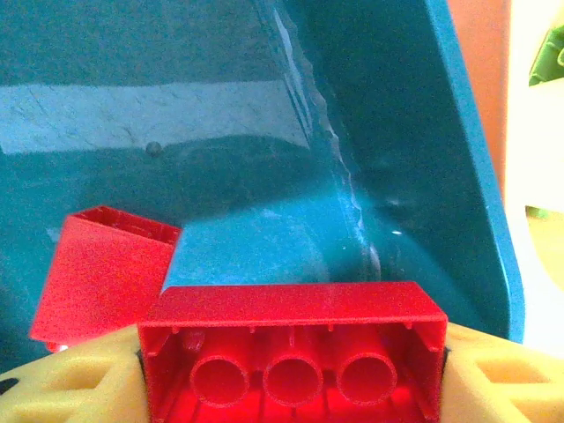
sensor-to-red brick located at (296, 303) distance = 74 millimeters.
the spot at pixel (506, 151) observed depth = 92 millimeters.
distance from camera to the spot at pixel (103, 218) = 116 millimeters.
